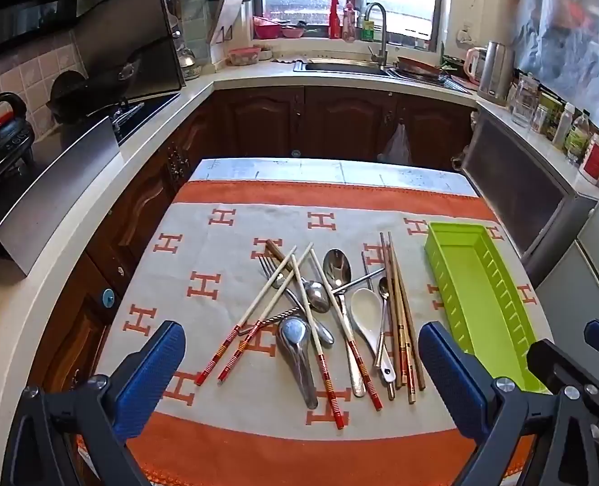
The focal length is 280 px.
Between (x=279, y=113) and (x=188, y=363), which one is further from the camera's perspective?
(x=279, y=113)

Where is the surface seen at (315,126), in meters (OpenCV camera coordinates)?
(0.065, -0.467, 1.045)

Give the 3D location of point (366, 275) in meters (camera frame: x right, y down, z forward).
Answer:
(0.095, 0.047, 0.386)

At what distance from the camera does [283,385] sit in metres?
0.285

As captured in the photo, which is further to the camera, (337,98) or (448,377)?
(337,98)

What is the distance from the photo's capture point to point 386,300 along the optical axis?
0.362 m

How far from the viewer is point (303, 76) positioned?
35.21 inches

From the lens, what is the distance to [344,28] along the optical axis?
3.809ft

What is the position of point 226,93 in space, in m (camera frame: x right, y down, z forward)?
(-0.281, -0.581, 0.938)

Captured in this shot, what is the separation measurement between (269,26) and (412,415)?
5.485 feet

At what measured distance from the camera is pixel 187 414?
25.3 centimetres

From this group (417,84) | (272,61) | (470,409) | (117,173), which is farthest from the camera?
(272,61)

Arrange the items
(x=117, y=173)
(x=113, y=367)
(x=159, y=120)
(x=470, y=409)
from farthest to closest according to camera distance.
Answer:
(x=159, y=120), (x=117, y=173), (x=113, y=367), (x=470, y=409)

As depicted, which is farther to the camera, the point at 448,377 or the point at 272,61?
the point at 272,61

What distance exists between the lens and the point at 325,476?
0.209m

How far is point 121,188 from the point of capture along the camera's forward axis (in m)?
0.444

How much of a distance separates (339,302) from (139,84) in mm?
1022

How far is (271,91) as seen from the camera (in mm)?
938

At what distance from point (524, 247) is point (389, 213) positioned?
1.956 ft

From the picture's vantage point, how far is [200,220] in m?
0.479

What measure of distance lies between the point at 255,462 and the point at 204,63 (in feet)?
4.323

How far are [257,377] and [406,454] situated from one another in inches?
7.67

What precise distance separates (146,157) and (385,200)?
1.691 feet
